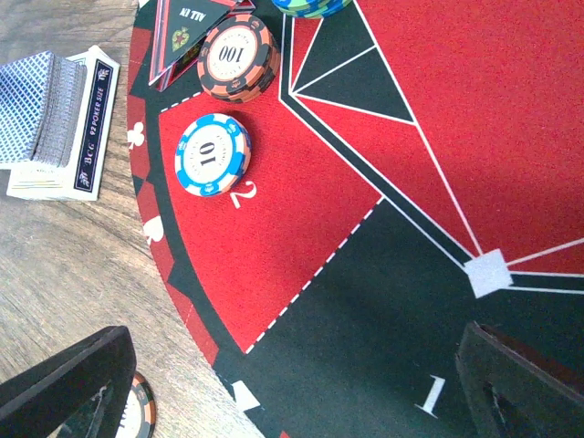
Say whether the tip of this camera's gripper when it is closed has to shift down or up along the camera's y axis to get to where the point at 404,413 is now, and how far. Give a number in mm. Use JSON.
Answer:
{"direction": "down", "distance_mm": 34}

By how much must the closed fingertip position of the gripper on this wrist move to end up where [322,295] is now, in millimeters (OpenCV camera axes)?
(11, -4, 48)

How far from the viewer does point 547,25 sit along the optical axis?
0.123 metres

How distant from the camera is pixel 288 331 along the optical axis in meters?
0.147

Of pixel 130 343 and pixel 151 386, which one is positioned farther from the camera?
pixel 151 386

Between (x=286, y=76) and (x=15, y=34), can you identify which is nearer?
(x=286, y=76)

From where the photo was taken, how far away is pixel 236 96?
166mm

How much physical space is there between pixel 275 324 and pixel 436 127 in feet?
0.334

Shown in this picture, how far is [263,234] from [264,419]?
7.7 centimetres

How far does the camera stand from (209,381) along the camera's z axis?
162 mm

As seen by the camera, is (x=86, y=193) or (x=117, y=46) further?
(x=117, y=46)

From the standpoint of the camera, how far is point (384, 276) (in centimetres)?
13.4

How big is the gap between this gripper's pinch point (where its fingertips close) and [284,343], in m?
0.055

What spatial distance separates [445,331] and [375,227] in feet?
0.145

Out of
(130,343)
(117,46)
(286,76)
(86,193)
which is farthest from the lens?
(117,46)

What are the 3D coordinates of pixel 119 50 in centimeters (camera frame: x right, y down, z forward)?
(-11.2, -11.0, 23.0)

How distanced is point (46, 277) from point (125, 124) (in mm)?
111

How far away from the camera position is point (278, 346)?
0.485 feet

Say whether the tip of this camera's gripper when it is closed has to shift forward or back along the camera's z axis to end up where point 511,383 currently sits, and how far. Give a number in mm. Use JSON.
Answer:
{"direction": "back", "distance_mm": 22}

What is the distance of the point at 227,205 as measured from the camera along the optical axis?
17.0cm

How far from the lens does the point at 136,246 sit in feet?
0.641

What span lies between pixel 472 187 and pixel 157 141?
0.159 metres

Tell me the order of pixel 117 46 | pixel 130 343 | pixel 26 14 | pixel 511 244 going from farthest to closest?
pixel 26 14, pixel 117 46, pixel 511 244, pixel 130 343

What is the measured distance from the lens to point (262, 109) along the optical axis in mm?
170

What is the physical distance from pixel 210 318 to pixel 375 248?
0.082 metres

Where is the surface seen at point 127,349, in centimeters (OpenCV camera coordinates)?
(-4.3, 3.4, 9.3)

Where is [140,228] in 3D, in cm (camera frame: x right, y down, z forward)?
(-8.2, 0.5, 19.6)
